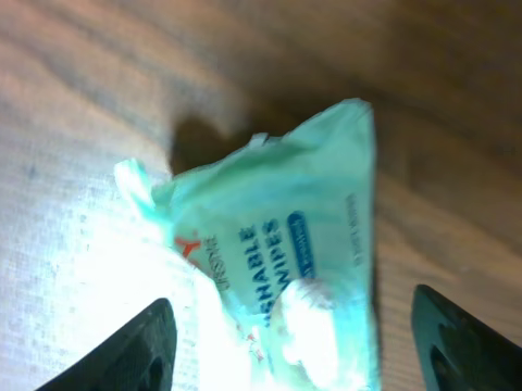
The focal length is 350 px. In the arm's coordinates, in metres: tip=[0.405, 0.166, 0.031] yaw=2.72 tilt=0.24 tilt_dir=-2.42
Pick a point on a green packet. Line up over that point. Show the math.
Green packet: at (261, 215)
Spot straight below the gripper: (279, 301)
Error right in the image: about -0.005 m
Error up in the image: about 0.026 m
Image right, in the arm's axes = (cos(yaw), sin(yaw)) = (cos(2.72), sin(2.72)) = (-0.912, 0.409)
Image up, in the arm's axes = (-sin(yaw), cos(yaw)) = (-0.409, -0.912)
Move = error right * image right + error up * image up = -0.005 * (-0.912, 0.409) + 0.026 * (-0.409, -0.912) = (-0.006, -0.026) m
Target = tip + move = (0.405, 0.166) + (-0.006, -0.026) = (0.399, 0.140) m
Length of the move = sqrt((-0.006)^2 + (-0.026)^2) = 0.027 m
Already lined up (within 0.02 m)? 0.027 >= 0.02, so no
